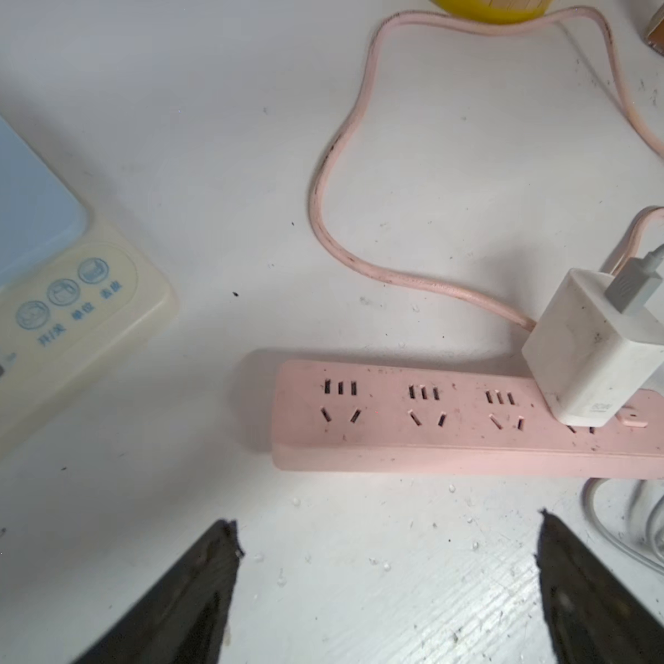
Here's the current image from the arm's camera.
1. If the arm carries something sideways from the pink power strip to the white charger cube @ 594,351, which direction does it move across the picture, right or left?
(A) right (B) left
A
2. Which side of the frame should the arm head for if it wants to touch the white charger cube @ 594,351: left or right?
(A) left (B) right
B
3. Was the camera aimed too far right to have the scale @ 4,296 centred?
(A) no (B) yes
B
